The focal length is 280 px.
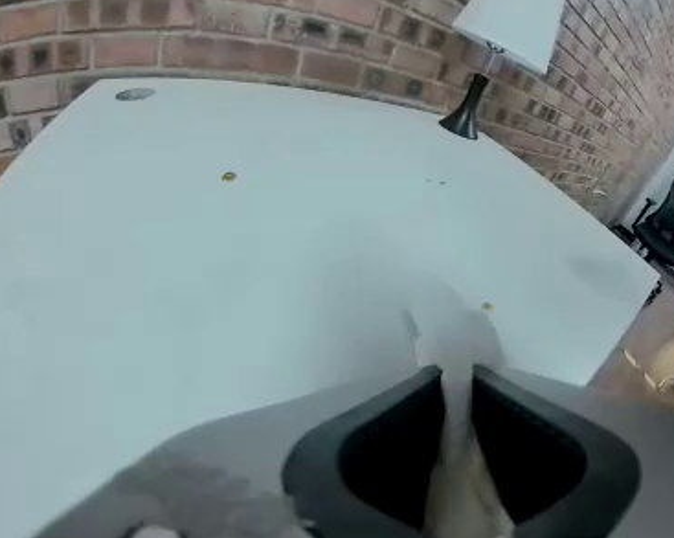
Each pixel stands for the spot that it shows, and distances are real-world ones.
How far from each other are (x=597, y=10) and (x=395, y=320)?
109.2 centimetres

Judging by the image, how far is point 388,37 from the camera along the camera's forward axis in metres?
0.438

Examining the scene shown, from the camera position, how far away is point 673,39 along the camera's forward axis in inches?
15.26

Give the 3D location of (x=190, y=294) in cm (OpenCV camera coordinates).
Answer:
(-8.6, 1.6, 16.8)

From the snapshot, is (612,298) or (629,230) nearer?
(612,298)

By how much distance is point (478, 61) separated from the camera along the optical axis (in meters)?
0.499

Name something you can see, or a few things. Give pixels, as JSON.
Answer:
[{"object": "white table", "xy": [180, 283]}, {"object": "white tissue", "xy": [454, 432]}]

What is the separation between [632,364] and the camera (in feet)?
3.197

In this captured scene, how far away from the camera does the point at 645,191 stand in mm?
1618

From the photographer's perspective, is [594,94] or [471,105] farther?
[594,94]

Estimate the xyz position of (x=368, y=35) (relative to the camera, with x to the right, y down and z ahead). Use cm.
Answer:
(2.4, -44.0, 43.2)

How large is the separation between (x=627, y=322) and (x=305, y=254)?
12.64 inches

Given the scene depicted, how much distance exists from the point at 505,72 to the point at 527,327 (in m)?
0.731

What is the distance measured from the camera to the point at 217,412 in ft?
0.424

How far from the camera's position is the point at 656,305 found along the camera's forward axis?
131.4cm

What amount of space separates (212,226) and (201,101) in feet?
0.891

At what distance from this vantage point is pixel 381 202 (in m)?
0.264

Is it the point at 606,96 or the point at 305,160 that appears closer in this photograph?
the point at 305,160
